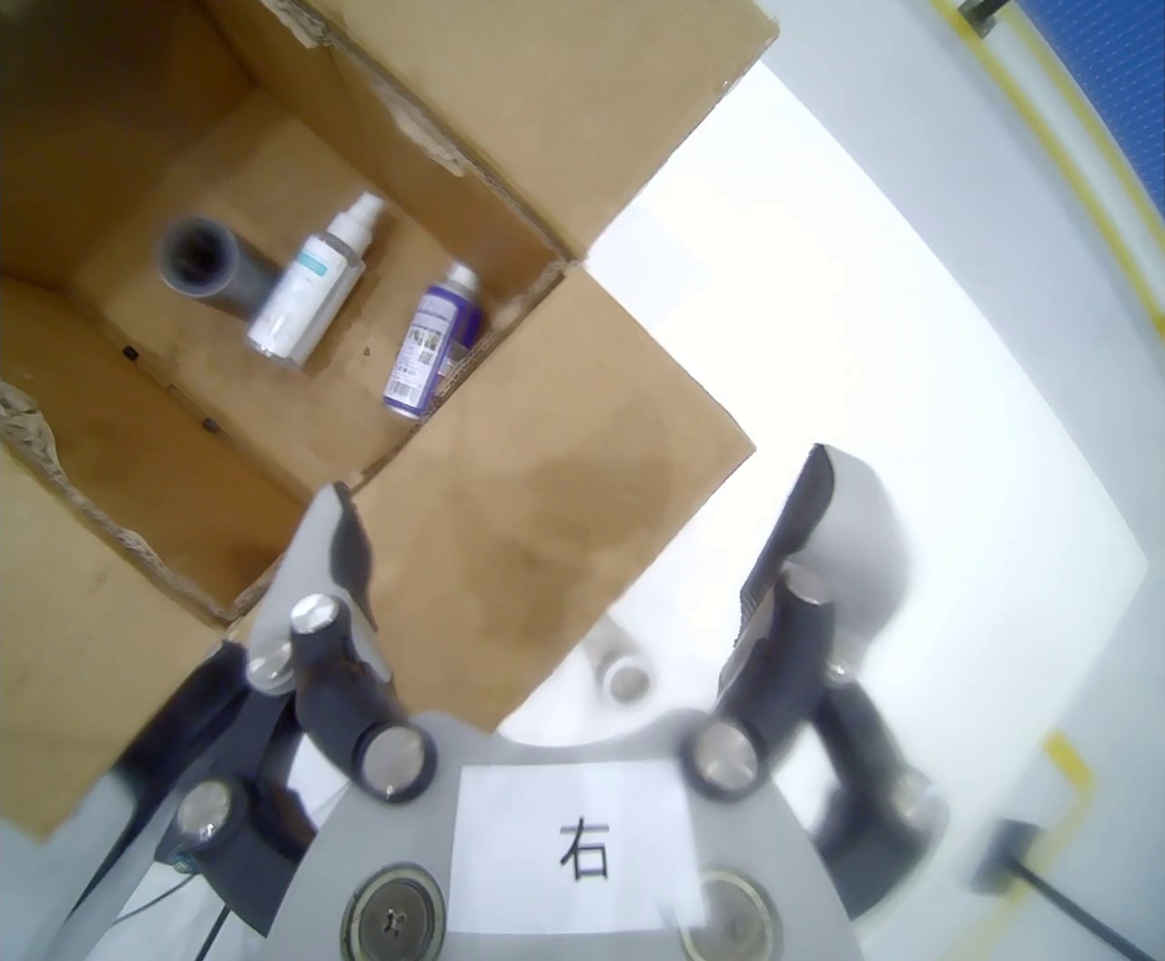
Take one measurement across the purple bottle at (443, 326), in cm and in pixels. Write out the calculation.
Physical size ≈ 11.6 cm
Opposite edges: (400, 414), (472, 271)
Apparent size = √((472 - 400)² + (414 - 271)²) = 160 px
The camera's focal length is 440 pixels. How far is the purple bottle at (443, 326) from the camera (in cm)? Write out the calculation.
Distance = focal length × physical size / apparent size = 440 × 11.6 / 160 = 31.9 cm
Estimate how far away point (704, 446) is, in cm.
20.6
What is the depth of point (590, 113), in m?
0.18
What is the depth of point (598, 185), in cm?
18.5
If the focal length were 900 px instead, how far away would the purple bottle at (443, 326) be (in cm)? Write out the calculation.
Distance = focal length × physical size / apparent size = 900 × 11.6 / 160 = 65.2 cm
